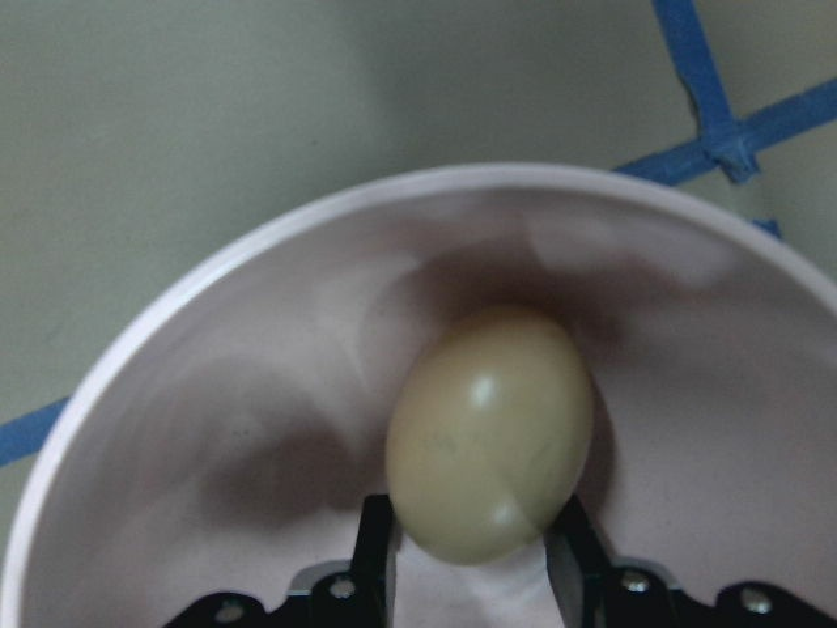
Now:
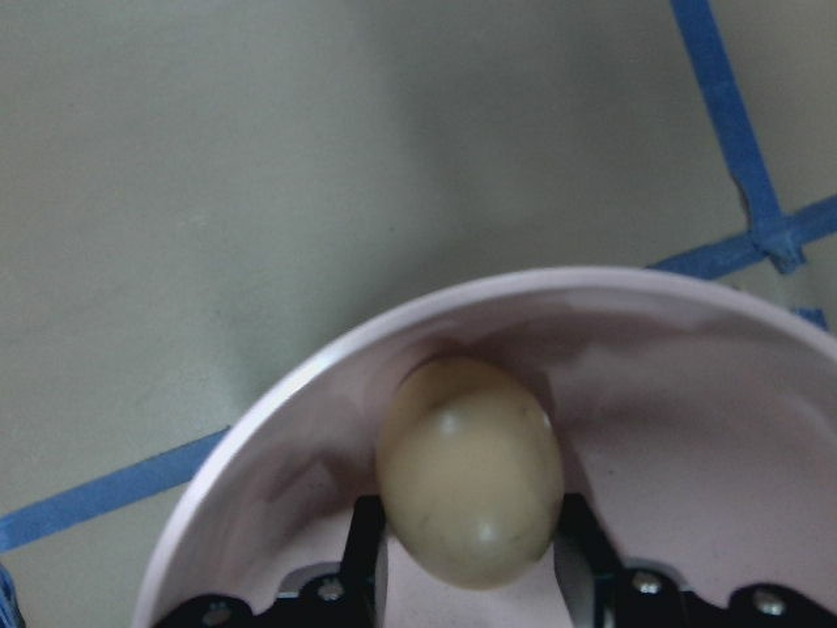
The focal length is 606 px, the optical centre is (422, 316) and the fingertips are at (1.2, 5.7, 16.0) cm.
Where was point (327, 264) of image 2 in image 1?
[245, 183]
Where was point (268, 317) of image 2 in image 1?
[184, 242]
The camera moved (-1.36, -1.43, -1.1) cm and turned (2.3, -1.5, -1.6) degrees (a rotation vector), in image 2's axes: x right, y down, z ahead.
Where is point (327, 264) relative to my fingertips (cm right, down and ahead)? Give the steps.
Match in image 1: (245, 183)
Lens distortion: small
Corrected for the turn = (245, 183) rotated by (-2.3, 1.5, 1.6) degrees = (267, 205)
Disparity in x = 267 − 327 = -60 px
Pixels from centre = 267 − 422 = -155 px
Depth = (focal length × move right − pixels from centre × move ahead) / disparity = (606 × (-1.36) − (-155) × (-1.1)) / (-60) = (-824.16 − 170.5) / (-60) = -994.66 / (-60) = 16.6 cm
Right of the camera = (x − centre x) × depth / focal length = (327 − 422) × 16.6 / 606 = -2.6 cm
Down from the camera = (y − centre y) × depth / focal length = (264 − 316) × 16.6 / 606 = -1.4 cm
From the fingertips = (right, down, depth) − fingertips = (-2.6, -1.4, 16.6) − (1.2, 5.7, 16.0) = (-3.8, -7.1, 0.6) cm
Is that point where the fingertips would close? no
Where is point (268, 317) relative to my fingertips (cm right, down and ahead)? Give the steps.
Match in image 1: (184, 242)
Lens distortion: small
Corrected for the turn = (184, 242) rotated by (-2.3, 1.5, 1.6) degrees = (205, 261)
Disparity in x = 205 − 268 = -63 px
Pixels from centre = 205 − 422 = -217 px
Depth = (focal length × move right − pixels from centre × move ahead) / disparity = (606 × (-1.36) − (-217) × (-1.1)) / (-63) = (-824.16 − 238.7) / (-63) = -1062.86 / (-63) = 16.9 cm
Right of the camera = (x − centre x) × depth / focal length = (268 − 422) × 16.9 / 606 = -4.3 cm
Down from the camera = (y − centre y) × depth / focal length = (317 − 316) × 16.9 / 606 = 0.0 cm
From the fingertips = (right, down, depth) − fingertips = (-4.3, 0.0, 16.9) − (1.2, 5.7, 16.0) = (-5.5, -5.7, 0.9) cm
Is that point where the fingertips would close? no
